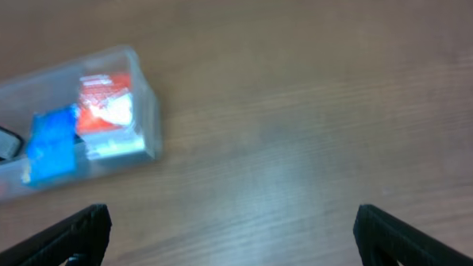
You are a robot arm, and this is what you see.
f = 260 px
gripper advance to level with the container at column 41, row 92 - 29.5 cm
TCP lateral offset to the container - left 28.3 cm
